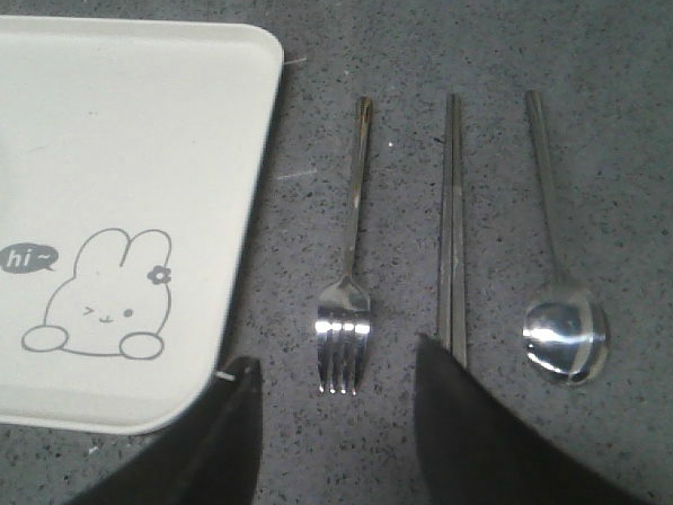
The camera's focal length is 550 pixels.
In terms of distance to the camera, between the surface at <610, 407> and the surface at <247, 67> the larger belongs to the surface at <247, 67>.
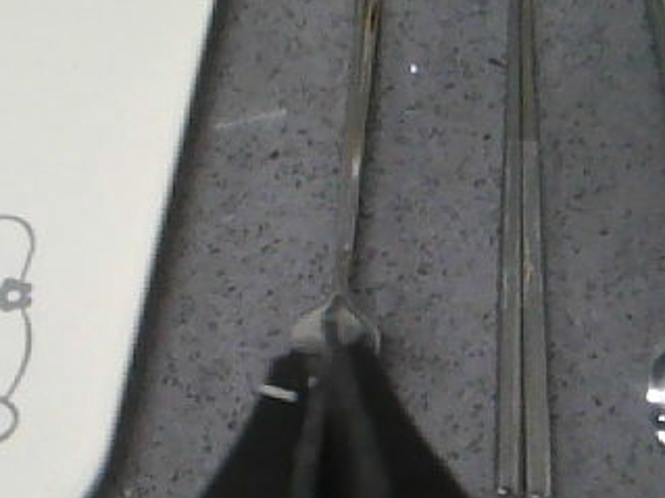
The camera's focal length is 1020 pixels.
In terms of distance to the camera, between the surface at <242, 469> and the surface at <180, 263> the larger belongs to the surface at <180, 263>.
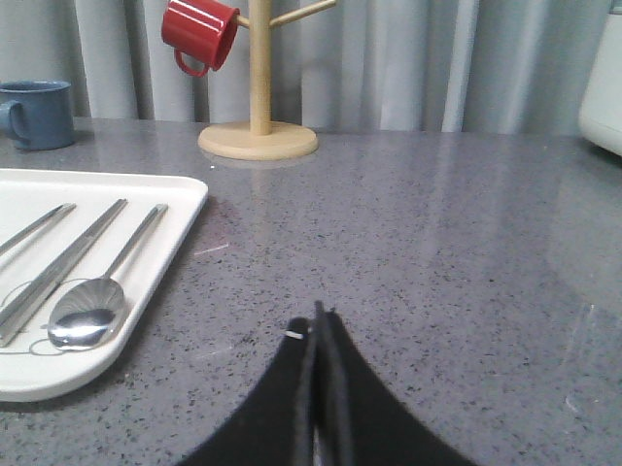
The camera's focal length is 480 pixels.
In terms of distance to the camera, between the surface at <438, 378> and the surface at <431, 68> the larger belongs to the surface at <431, 68>.
